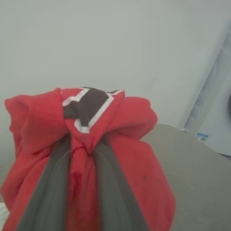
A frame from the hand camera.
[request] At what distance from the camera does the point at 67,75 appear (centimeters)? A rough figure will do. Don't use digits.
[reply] forty-nine centimetres
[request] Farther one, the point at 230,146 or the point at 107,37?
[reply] the point at 230,146
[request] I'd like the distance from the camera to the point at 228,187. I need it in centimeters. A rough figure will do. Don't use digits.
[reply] forty-four centimetres
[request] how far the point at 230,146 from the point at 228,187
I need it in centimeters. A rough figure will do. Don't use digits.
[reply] seventy-one centimetres
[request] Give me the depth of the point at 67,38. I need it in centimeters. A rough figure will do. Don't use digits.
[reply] forty-four centimetres
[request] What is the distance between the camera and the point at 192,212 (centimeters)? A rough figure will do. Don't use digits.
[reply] thirty-five centimetres
